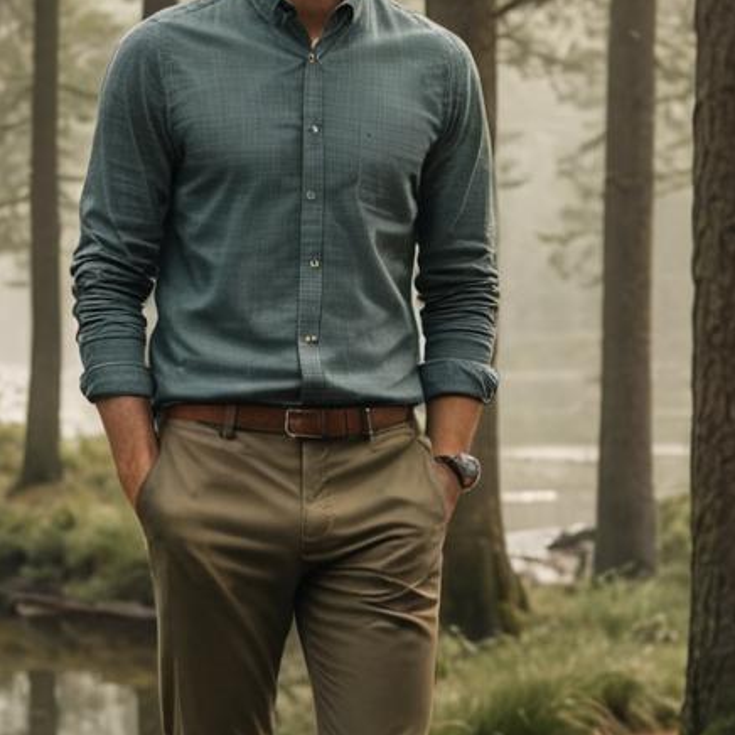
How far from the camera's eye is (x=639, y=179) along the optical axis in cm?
1432

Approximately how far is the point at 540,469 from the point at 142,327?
27.0 meters

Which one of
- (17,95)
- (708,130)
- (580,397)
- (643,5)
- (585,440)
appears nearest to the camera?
(708,130)

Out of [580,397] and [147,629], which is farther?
[580,397]

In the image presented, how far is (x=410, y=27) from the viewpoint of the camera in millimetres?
3603

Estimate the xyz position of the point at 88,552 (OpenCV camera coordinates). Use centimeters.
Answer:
(-252, 167, 1656)

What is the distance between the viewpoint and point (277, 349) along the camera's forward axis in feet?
11.0

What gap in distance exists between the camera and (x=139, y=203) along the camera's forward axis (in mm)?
3441

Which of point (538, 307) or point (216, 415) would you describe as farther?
point (538, 307)

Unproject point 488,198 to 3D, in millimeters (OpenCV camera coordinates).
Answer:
(241, -339, 3765)

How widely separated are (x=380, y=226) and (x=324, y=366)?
309 millimetres

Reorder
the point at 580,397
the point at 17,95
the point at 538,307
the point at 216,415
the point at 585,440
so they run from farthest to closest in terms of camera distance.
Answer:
the point at 538,307, the point at 580,397, the point at 585,440, the point at 17,95, the point at 216,415

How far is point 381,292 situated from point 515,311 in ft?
200

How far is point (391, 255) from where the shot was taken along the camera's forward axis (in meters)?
3.54

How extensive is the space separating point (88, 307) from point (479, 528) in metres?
7.74

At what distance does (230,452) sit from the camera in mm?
3330

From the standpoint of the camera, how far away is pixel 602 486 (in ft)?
47.1

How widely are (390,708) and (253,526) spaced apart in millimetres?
414

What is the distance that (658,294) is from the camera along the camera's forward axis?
5939cm

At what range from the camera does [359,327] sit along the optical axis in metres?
3.42

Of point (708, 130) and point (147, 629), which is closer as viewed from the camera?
point (708, 130)

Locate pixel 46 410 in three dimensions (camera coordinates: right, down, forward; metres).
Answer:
(-3.29, 0.44, 18.82)

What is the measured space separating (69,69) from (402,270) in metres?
23.2
